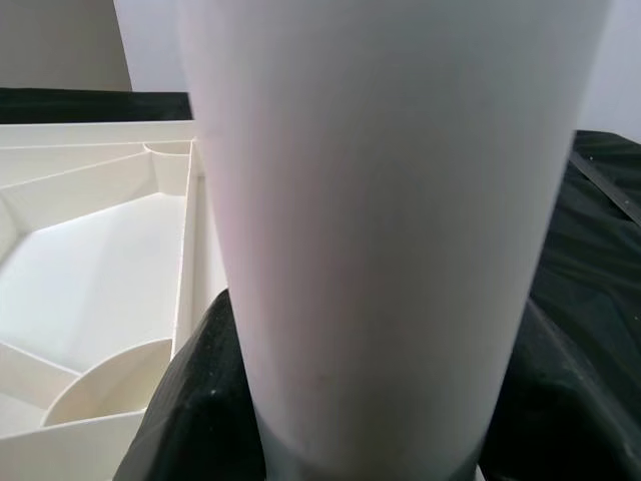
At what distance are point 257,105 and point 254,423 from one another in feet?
0.152

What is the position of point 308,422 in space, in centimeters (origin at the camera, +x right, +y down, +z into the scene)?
(-0.2, 2.6, 5.6)

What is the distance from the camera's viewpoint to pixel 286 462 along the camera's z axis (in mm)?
60

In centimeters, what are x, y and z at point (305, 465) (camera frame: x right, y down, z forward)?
(-0.2, 3.3, 5.8)

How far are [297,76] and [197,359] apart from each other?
0.141 feet

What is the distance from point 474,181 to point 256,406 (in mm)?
44

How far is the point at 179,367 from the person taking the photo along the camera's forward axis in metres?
0.061

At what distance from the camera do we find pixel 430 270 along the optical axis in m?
0.054

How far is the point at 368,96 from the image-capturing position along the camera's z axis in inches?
1.78

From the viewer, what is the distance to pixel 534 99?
48mm

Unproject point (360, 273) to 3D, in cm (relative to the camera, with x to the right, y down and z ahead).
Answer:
(0.5, 0.5, 5.4)

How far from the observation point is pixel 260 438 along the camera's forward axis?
0.063 metres

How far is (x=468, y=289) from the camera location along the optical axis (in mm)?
57

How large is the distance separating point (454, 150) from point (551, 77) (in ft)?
0.046

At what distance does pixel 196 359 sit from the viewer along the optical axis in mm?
61

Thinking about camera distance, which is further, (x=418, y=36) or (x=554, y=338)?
(x=554, y=338)

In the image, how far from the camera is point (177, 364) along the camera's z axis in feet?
0.204

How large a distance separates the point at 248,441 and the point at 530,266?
5.0 centimetres
